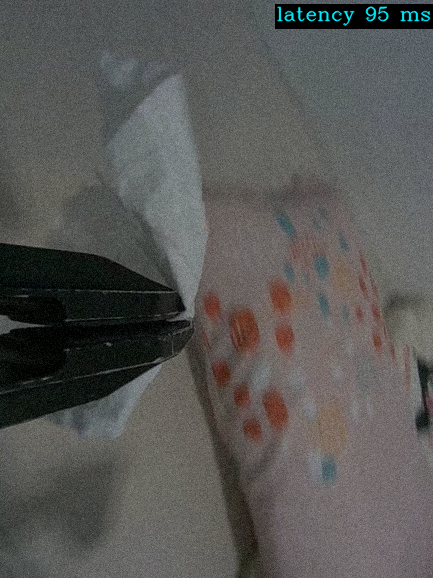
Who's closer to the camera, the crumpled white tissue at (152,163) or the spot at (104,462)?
The crumpled white tissue at (152,163).
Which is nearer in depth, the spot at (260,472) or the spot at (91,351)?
The spot at (91,351).
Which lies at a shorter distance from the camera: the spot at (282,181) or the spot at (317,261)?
The spot at (317,261).
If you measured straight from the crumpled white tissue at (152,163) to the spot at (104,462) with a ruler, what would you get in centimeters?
35.9 centimeters.
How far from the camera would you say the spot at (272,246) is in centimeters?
40.8 centimeters.
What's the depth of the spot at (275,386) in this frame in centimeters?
38.2 centimeters.
